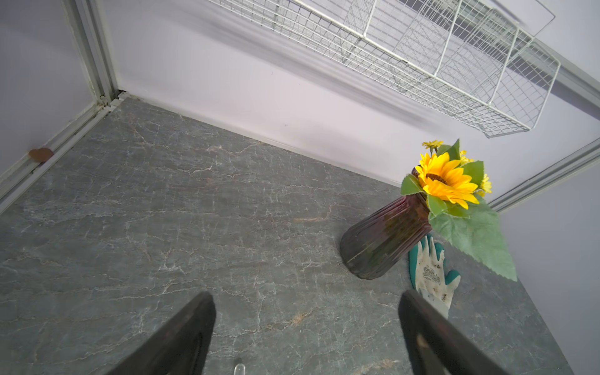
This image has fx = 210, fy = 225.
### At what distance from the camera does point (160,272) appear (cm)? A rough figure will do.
30 cm

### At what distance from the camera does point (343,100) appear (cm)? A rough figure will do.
50 cm

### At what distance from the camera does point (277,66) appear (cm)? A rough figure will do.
45 cm

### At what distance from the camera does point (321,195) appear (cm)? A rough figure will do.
50 cm

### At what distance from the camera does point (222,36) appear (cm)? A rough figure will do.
41 cm

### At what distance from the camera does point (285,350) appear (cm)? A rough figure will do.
30 cm

